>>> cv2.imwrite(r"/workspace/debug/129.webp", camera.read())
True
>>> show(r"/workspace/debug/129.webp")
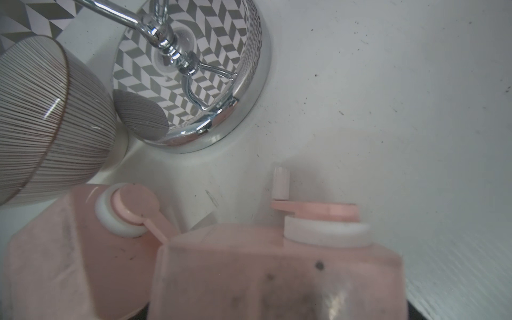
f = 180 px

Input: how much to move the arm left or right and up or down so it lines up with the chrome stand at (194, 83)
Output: 5cm to the left, 8cm up
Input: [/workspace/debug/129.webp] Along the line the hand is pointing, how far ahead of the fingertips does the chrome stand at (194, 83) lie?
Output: approximately 10cm
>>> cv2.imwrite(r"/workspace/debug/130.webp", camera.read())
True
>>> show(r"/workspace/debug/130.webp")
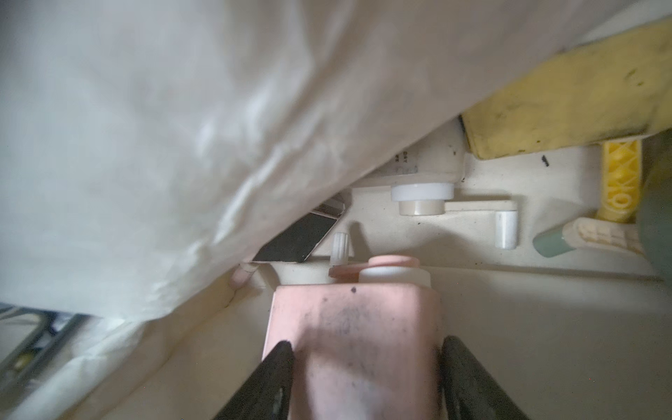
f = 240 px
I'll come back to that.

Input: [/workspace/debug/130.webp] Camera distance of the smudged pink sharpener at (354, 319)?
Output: approximately 9cm
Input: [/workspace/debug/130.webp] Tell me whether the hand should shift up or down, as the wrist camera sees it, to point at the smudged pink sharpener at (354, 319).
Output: up
